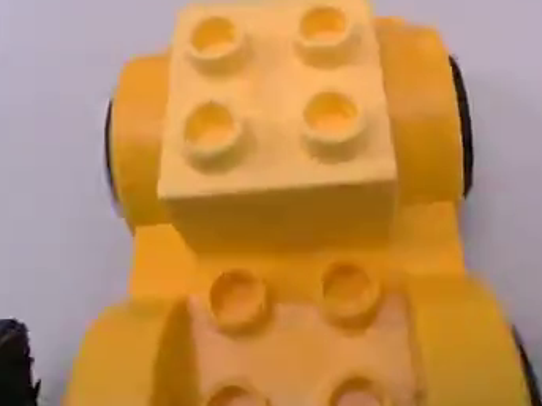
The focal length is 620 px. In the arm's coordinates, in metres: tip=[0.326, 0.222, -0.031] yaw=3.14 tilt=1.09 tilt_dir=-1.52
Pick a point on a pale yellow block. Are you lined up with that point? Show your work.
Pale yellow block: at (280, 92)
Going straight down, the gripper lands at: (294, 351)
Gap right in the picture ≈ 0.001 m
Gap up in the picture ≈ 0.027 m
Picture right, in the arm's axes = (cos(yaw), sin(yaw)) = (cos(3.14), sin(3.14)) = (-1.000, 0.002)
Picture up, in the arm's axes = (-sin(yaw), cos(yaw)) = (-0.002, -1.000)
Move = gap right · picture right + gap up · picture up = 0.001 · (-1.000, 0.002) + 0.027 · (-0.002, -1.000) = (-0.001, -0.027) m
Target = tip + move = (0.326, 0.222) + (-0.001, -0.027) = (0.325, 0.195) m
Distance to move = √((-0.001)² + (-0.027)²) = 0.027 m
Lined up (within 0.02 m)? 0.027 ≥ 0.02, so no
